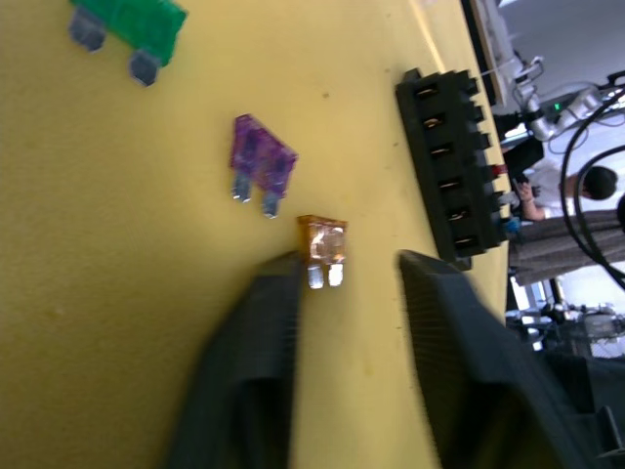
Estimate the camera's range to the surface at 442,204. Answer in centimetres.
About 19.5 cm
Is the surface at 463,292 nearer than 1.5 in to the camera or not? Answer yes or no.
No
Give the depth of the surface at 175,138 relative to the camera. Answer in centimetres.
About 7.8 cm
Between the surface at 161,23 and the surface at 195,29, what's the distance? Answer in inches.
About 0.6 in
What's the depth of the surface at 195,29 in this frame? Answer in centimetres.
About 8.9 cm
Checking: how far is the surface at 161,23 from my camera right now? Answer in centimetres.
About 7.6 cm
